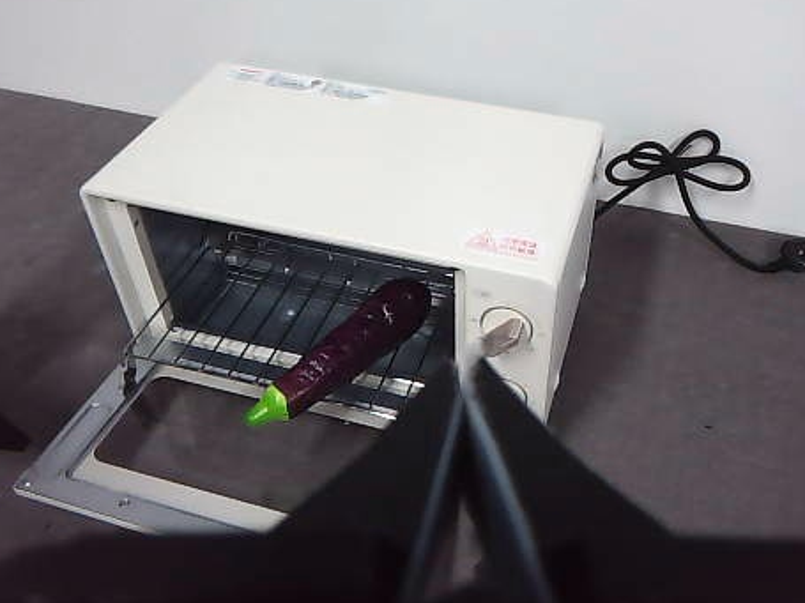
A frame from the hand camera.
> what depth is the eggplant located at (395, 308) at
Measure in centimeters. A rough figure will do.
61 cm
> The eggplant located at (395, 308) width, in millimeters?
35 mm
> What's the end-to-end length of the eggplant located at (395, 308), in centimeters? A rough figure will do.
15 cm
